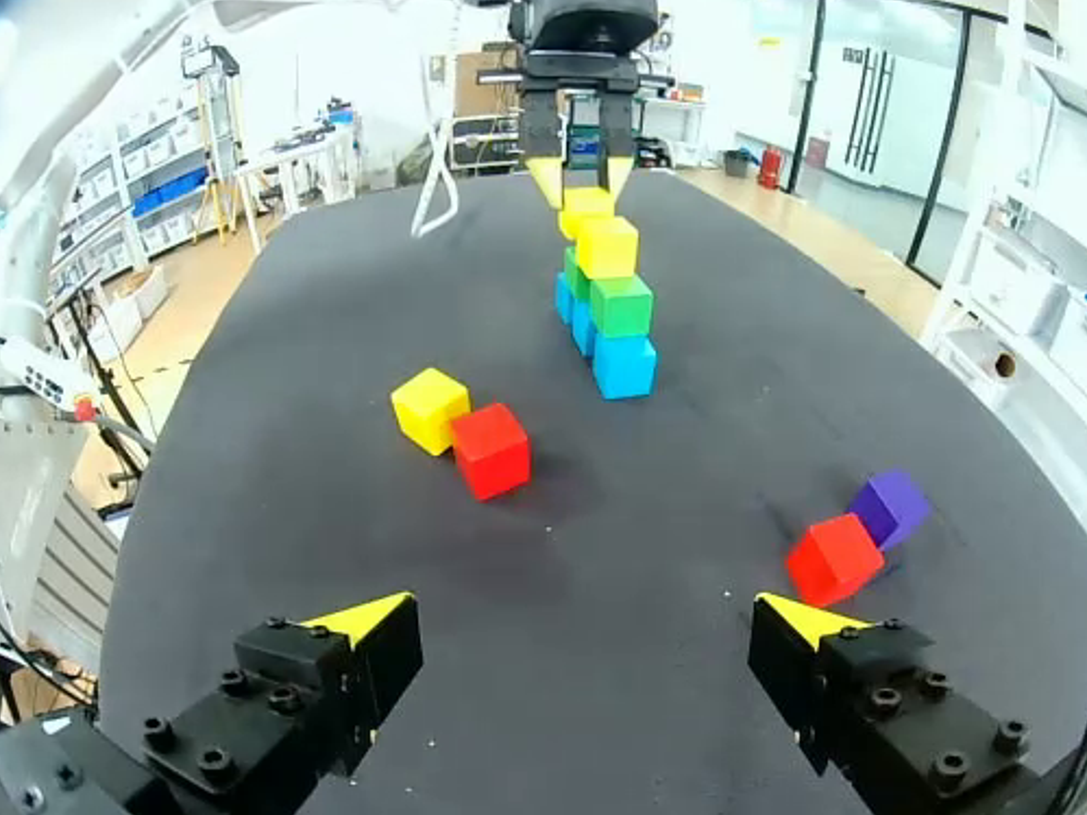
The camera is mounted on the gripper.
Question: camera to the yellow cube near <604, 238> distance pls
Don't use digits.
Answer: twenty-five centimetres

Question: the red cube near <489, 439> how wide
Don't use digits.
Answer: three centimetres

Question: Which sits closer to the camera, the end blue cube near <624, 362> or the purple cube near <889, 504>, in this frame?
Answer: the purple cube

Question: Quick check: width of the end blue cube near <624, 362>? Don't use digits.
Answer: four centimetres

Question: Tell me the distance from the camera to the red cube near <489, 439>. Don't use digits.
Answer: twenty-one centimetres

